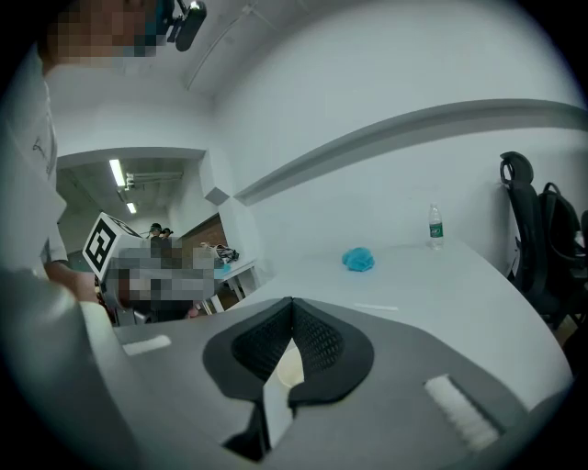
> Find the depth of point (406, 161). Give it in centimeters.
67.7 centimeters.
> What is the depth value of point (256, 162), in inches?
45.6 inches.
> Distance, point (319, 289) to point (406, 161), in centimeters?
92.3 centimeters.
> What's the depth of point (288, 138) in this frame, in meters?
0.935 meters.
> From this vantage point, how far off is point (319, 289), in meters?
0.538 meters.
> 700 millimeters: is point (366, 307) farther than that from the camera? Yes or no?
No.
